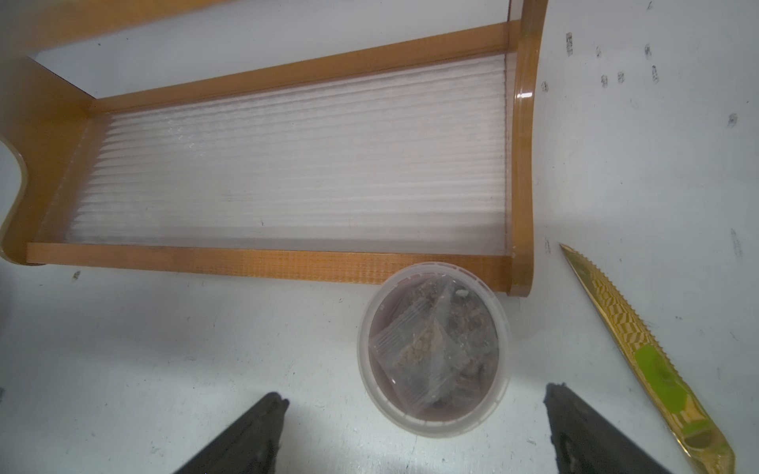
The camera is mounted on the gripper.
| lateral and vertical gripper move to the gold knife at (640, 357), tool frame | right: 0.14 metres, down: 0.03 metres |
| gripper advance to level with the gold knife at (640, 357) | 0.05 metres |
